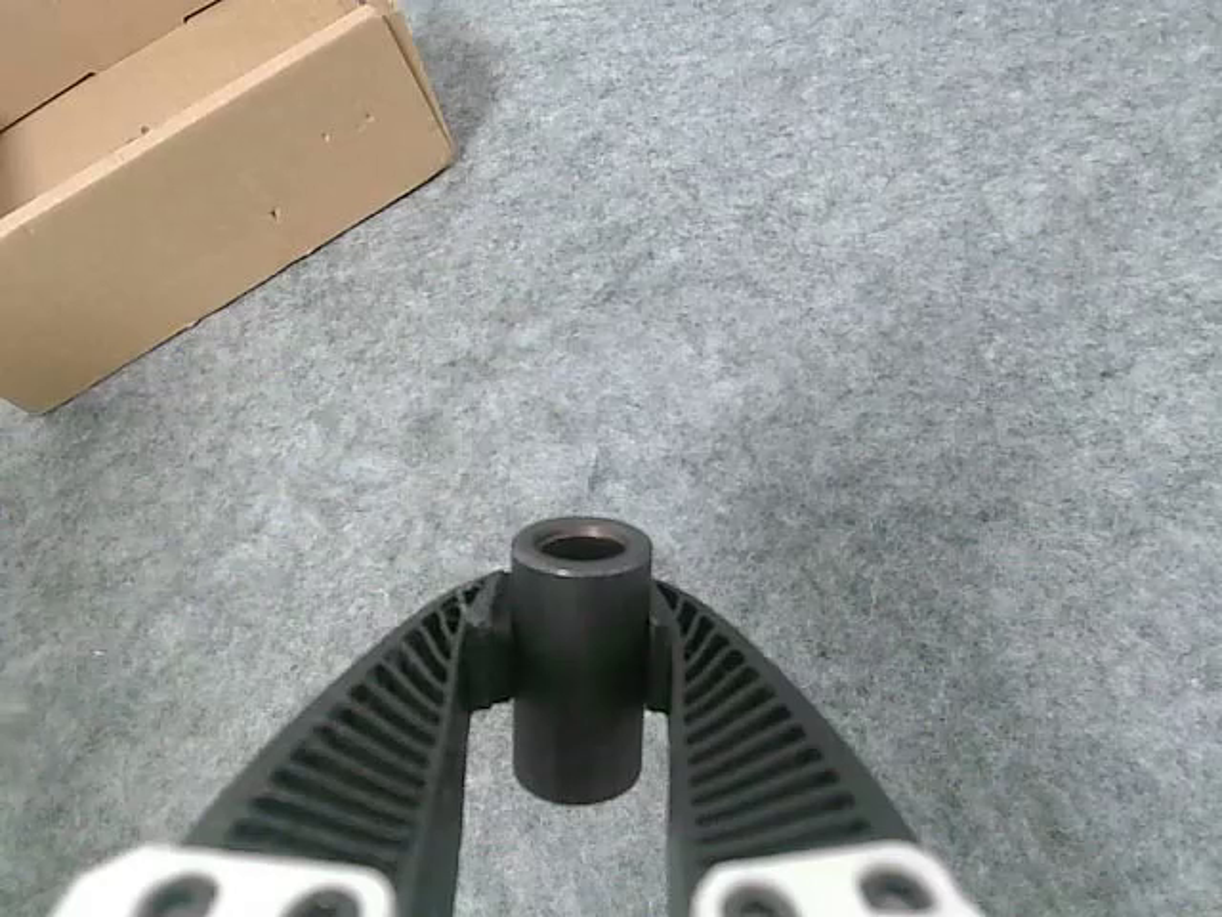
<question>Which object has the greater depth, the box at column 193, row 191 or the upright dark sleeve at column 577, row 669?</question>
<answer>The box.</answer>
